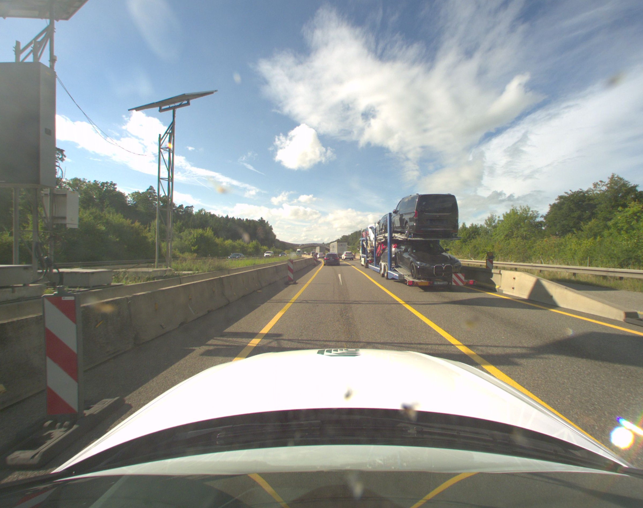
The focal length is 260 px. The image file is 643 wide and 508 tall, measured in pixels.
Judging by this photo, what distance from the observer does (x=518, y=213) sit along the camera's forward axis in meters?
45.9

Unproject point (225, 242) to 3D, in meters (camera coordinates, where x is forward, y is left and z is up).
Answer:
(69.27, 24.83, 3.07)

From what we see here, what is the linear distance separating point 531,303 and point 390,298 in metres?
3.91

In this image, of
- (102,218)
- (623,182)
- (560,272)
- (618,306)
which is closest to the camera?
(618,306)

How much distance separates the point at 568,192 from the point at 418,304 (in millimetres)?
92143

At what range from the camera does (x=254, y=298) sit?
8.94 m

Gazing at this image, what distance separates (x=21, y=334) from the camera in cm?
306

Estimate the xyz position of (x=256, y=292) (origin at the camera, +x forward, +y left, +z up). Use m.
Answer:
(10.11, 2.45, -1.46)

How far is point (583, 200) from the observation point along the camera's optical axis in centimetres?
6645

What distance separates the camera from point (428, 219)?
388 inches

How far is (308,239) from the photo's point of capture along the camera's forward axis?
13131mm

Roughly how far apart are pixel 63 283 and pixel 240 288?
4401 mm

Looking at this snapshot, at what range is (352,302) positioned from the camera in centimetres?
780

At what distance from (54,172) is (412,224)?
10.1 metres

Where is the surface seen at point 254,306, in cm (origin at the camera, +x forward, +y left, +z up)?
(757, 190, -147)

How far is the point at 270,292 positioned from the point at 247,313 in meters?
3.48

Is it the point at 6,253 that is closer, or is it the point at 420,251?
the point at 420,251

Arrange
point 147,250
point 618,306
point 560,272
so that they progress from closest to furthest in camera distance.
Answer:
point 618,306 < point 560,272 < point 147,250

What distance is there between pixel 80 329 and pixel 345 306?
221 inches

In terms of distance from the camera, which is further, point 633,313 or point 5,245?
point 5,245

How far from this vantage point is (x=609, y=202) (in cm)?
5823

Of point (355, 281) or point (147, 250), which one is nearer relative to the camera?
point (355, 281)

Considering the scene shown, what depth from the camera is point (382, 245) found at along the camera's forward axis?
17469 mm
